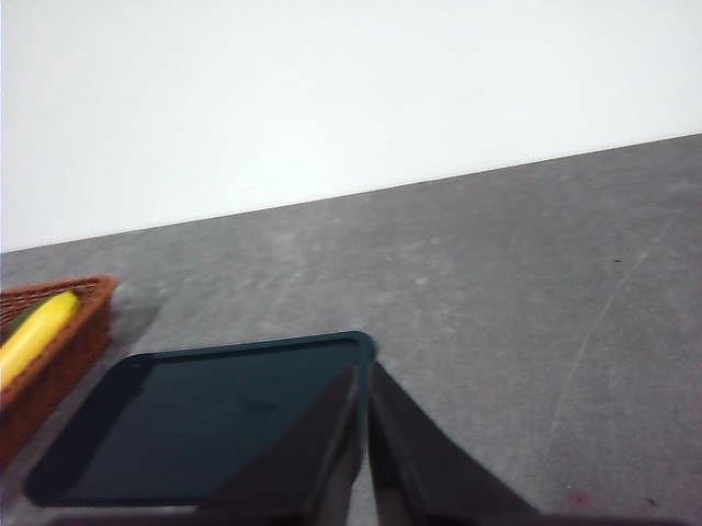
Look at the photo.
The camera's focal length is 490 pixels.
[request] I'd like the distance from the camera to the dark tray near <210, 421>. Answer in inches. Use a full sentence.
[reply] The dark tray near <210, 421> lies at roughly 15.9 inches from the camera.
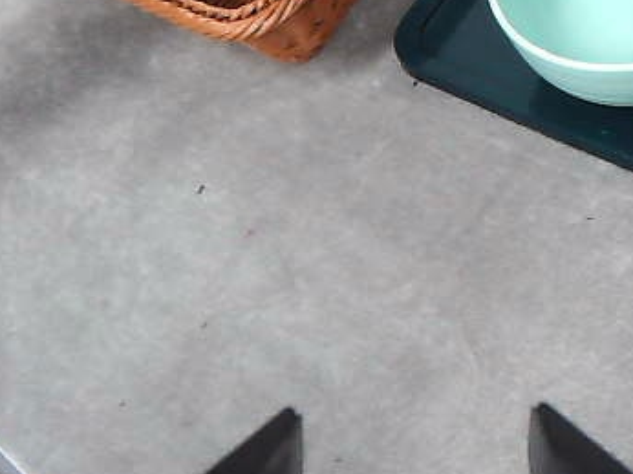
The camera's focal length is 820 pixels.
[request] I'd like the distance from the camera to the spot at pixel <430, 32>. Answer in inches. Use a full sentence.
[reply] The spot at pixel <430, 32> lies at roughly 16.5 inches from the camera.
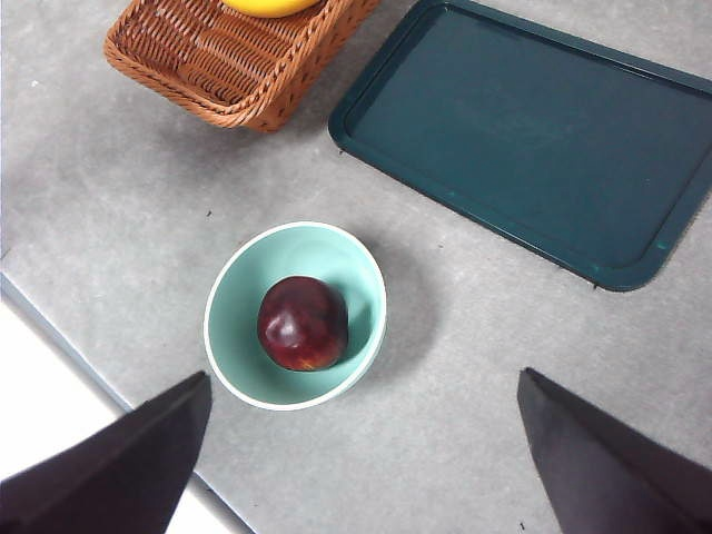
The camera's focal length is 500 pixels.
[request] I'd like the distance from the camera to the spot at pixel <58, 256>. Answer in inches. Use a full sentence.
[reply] The spot at pixel <58, 256> lies at roughly 17.7 inches from the camera.
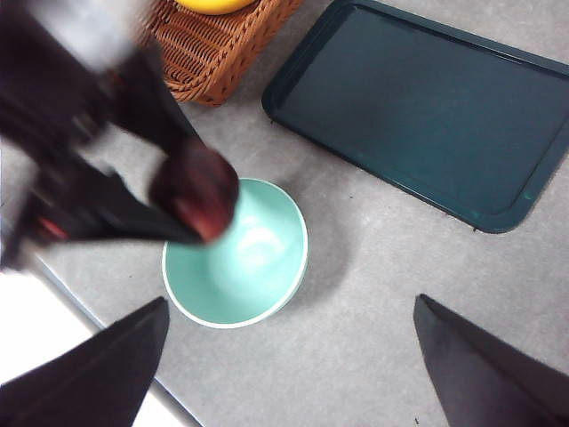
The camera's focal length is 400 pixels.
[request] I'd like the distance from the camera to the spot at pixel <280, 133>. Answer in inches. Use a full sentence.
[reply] The spot at pixel <280, 133> lies at roughly 15.8 inches from the camera.
